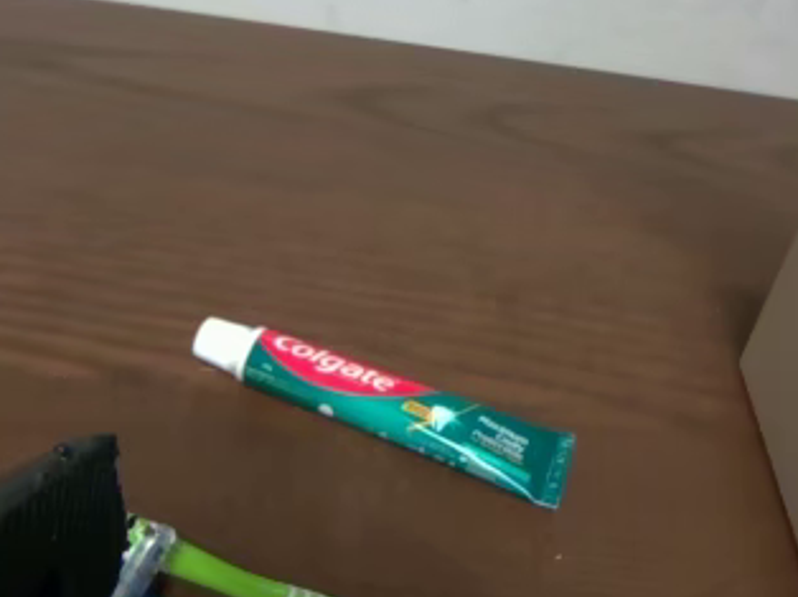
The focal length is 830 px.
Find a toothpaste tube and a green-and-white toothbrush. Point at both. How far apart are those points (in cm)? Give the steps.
Toothpaste tube: at (509, 453), depth ≈ 29.3 cm
Green-and-white toothbrush: at (186, 560), depth ≈ 24.0 cm
Offset across the image ≈ 9.6 cm
Depth offset = 29.3 − 24.0 = 5.3 cm
Straight-line distance = √(offset across the image² + depth offset²) = √(9.6² + 5.3²) = 11.0 cm
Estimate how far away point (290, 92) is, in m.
0.517
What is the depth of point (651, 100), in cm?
60.0
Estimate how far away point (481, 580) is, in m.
0.262
